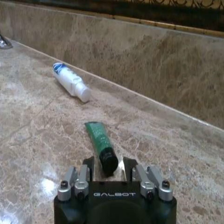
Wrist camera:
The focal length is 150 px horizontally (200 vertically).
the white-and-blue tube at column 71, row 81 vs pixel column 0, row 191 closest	pixel column 0, row 191
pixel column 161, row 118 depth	33 cm
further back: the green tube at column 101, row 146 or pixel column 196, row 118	pixel column 196, row 118
